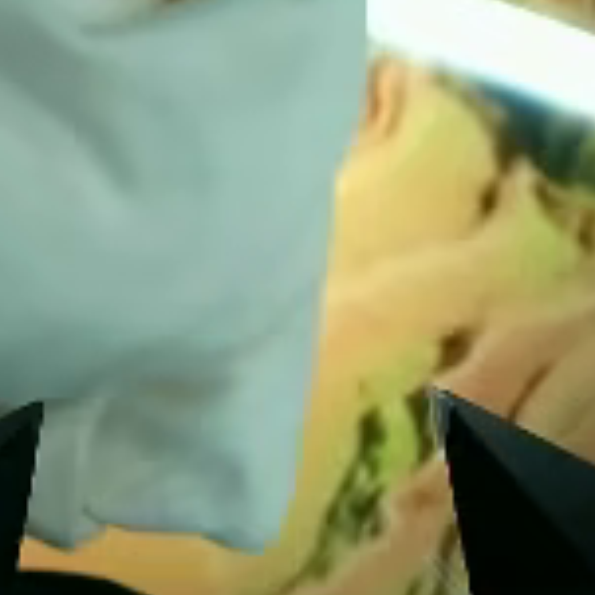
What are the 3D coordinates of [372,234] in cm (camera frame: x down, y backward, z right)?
(-1.9, -28.3, 2.2)

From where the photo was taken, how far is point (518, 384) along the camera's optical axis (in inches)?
11.99

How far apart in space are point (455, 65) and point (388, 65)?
0.067 feet

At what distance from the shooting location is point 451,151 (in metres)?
0.283

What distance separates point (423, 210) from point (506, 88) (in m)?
0.043

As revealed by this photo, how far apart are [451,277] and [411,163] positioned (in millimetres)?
38

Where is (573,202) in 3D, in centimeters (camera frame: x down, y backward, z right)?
(-2.9, -29.5, 8.4)

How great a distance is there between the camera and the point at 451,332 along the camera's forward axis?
29.6 centimetres

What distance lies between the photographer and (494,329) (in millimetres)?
299

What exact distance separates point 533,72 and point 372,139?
0.172 feet

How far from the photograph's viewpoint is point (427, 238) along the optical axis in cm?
28.8

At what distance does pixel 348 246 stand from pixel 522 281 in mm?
57

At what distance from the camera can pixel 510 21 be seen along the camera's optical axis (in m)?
0.278

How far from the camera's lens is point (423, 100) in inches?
10.95

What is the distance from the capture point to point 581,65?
0.286 metres

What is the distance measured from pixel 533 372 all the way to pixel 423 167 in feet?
0.249

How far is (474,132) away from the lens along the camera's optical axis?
28.4cm

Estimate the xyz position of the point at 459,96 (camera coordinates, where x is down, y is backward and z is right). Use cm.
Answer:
(-5.9, -28.0, 4.7)
